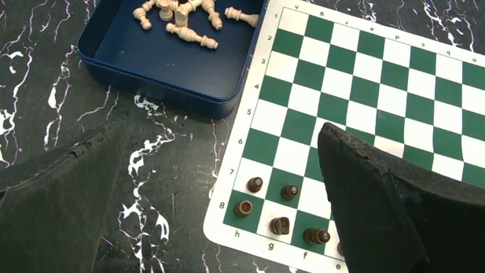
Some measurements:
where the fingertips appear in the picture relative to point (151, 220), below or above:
Above
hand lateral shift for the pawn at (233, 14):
Right by 1.5 cm
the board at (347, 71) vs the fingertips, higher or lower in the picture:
Higher
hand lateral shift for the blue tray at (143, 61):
Left by 9.8 cm
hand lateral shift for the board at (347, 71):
Right by 16.3 cm
